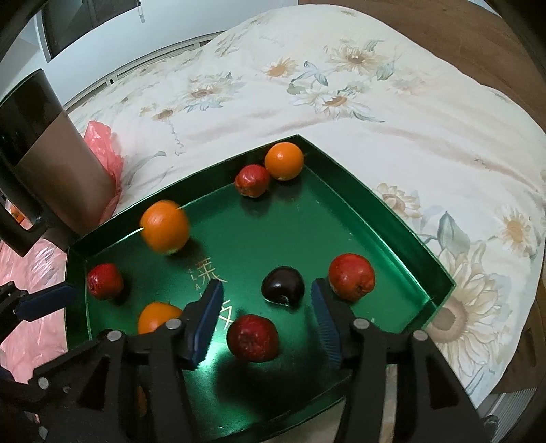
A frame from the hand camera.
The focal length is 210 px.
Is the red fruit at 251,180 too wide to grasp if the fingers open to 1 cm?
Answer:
yes
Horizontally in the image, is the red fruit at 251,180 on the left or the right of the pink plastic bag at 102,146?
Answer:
right
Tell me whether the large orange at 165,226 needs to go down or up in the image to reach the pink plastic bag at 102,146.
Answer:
up
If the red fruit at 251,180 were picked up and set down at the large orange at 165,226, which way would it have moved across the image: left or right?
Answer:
left
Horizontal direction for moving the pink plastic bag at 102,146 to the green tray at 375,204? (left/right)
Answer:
right
